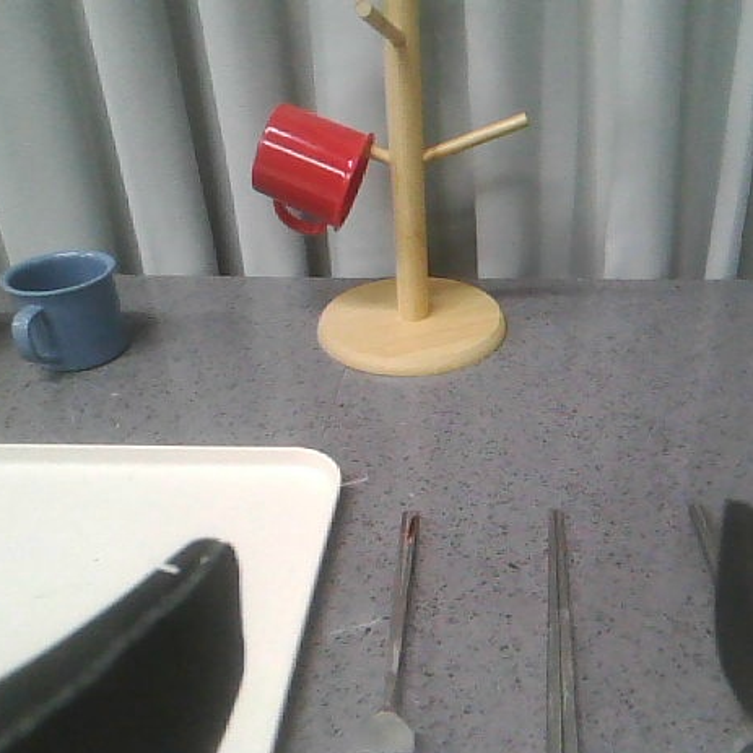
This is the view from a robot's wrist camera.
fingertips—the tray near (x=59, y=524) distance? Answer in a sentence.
The tray near (x=59, y=524) is 0.407 meters away.

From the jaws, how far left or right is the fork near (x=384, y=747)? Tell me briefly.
Roughly 0.039 meters to the left for the fork near (x=384, y=747).

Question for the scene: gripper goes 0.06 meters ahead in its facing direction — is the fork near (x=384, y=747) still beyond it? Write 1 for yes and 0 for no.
1

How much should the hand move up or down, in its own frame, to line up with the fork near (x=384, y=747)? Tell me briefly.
Estimate: 0.192 meters down.

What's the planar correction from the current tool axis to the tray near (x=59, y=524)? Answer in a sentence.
To center the tray near (x=59, y=524) on the tool axis, the gripper moves 0.232 meters to the left and 0.166 meters down.

